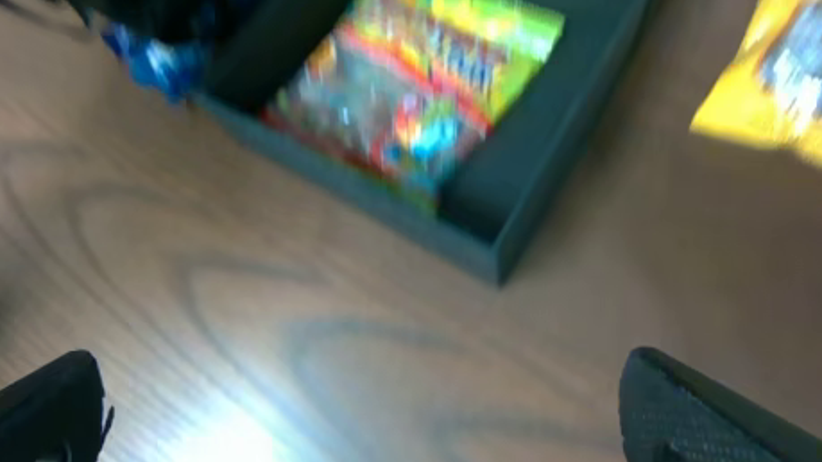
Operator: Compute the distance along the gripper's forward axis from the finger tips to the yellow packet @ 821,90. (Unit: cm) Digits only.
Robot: 23.3
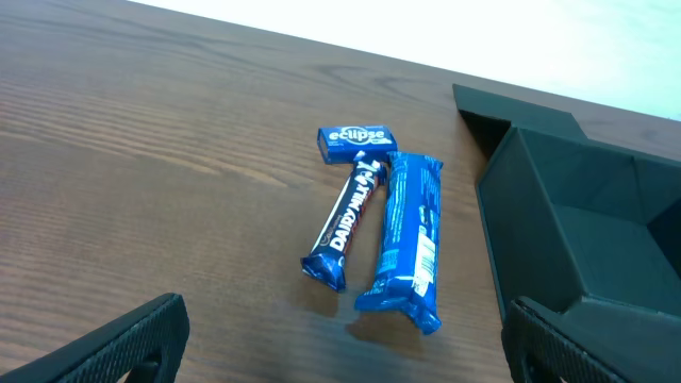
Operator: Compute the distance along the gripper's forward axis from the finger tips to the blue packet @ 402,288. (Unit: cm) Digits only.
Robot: 10.2
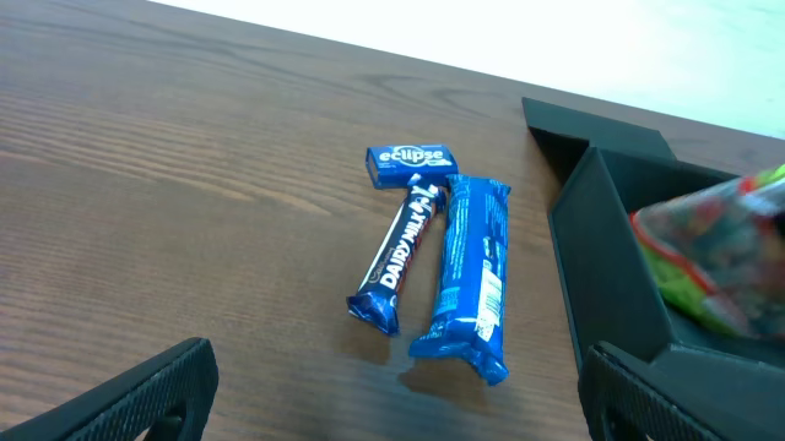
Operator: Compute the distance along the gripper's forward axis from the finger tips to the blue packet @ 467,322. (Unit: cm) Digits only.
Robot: 10.5
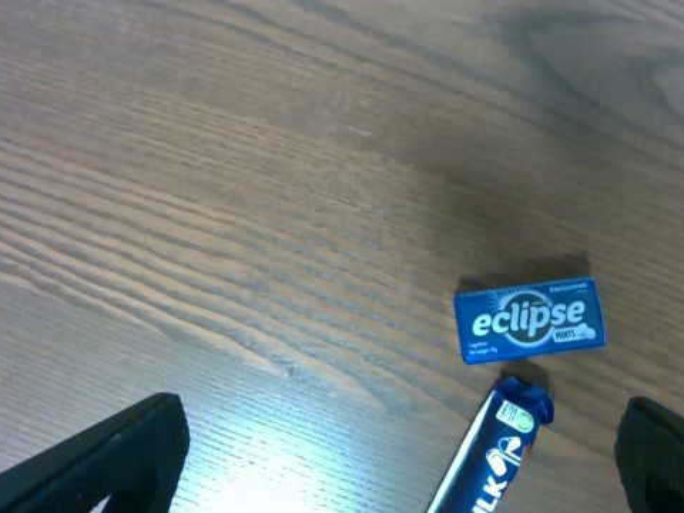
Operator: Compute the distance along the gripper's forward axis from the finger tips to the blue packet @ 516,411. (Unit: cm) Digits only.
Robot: 10.9
